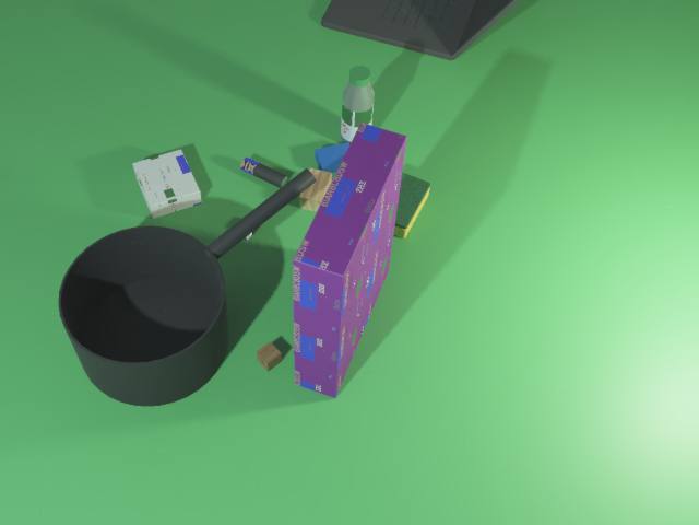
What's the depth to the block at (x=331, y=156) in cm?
140.5 centimeters.
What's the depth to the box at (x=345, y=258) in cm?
98.2 centimeters.
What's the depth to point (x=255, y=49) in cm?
155.4 centimeters.
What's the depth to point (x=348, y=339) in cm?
115.0 centimeters.
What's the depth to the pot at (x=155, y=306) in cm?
126.3 centimeters.
